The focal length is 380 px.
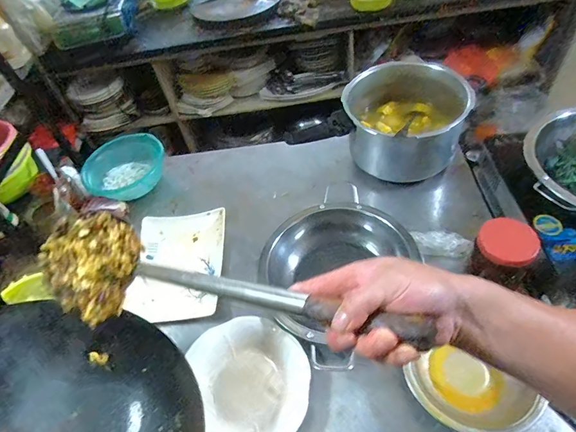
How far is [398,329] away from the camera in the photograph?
0.909 feet

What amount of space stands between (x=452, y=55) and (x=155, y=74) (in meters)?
1.330

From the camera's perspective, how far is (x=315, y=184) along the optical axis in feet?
3.136

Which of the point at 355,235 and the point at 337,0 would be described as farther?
the point at 337,0

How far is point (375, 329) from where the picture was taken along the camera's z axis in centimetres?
28.3

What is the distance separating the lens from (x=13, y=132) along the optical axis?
854 millimetres

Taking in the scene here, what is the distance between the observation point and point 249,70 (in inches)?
66.84

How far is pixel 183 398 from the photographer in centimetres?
51.2

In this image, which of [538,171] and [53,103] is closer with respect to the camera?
[538,171]

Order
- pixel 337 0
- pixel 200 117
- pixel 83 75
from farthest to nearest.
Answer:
pixel 200 117
pixel 83 75
pixel 337 0

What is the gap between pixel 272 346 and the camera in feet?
2.123

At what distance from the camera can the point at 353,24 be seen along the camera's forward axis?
1465 mm

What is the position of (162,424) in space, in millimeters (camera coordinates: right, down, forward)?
(-169, 281, 512)

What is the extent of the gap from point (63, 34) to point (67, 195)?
39.22 inches

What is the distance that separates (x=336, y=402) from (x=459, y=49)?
5.369 feet

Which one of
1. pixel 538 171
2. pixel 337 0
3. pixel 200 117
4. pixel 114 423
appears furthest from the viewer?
pixel 200 117

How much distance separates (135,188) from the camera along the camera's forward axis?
0.933 metres

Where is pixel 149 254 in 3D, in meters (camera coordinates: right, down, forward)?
(-0.299, 0.083, 0.822)

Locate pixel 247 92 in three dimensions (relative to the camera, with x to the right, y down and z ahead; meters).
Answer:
(-0.187, -0.575, 1.768)

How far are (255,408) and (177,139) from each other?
1.508 m

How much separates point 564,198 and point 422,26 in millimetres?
1259

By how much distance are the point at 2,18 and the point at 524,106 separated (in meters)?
2.209
